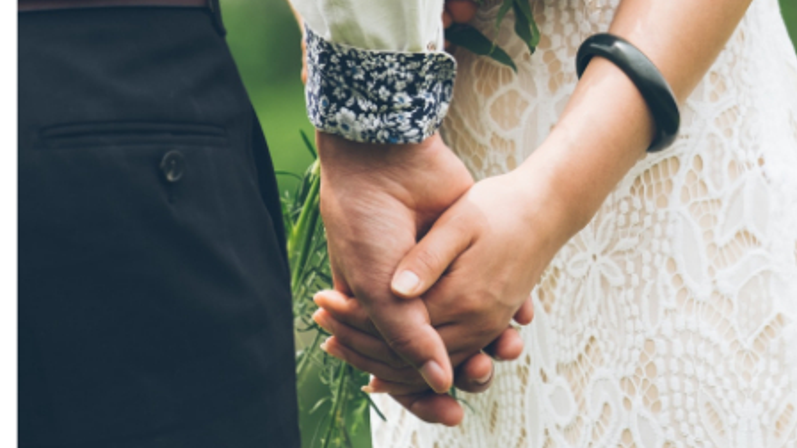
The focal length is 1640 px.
the black trousers-the black bracelet closer to camera = The black trousers
the spot at (714,112) camera distance = 1.274 meters
the floral patterned cuff depth from viewpoint = 1.071 meters
the spot at (774,148) minus the spot at (112,48) depth = 0.338 meters
camera-to-spot at (136,368) distance = 0.933 meters
distance the black trousers at pixel (146,253) to the floral patterned cuff at pixel (378,91) = 0.204 meters
